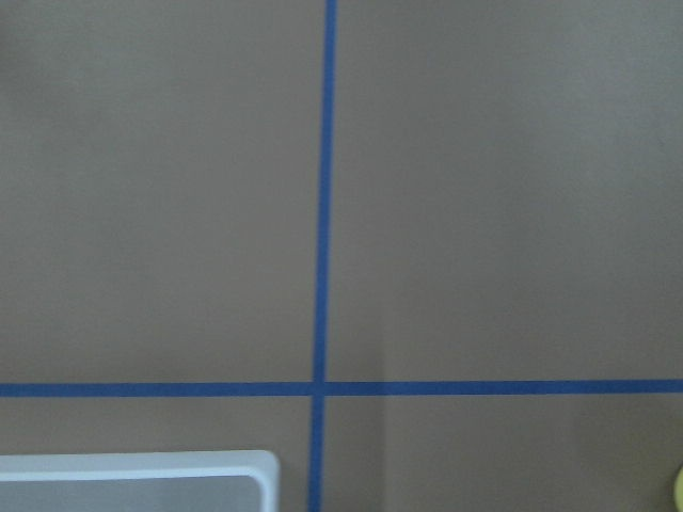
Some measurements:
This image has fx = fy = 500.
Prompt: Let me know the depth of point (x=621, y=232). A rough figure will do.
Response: 0.36 metres

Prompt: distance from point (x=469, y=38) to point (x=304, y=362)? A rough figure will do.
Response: 0.27 metres

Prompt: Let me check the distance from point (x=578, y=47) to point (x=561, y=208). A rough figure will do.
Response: 0.13 metres

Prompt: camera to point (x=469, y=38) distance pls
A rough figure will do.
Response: 0.38 metres

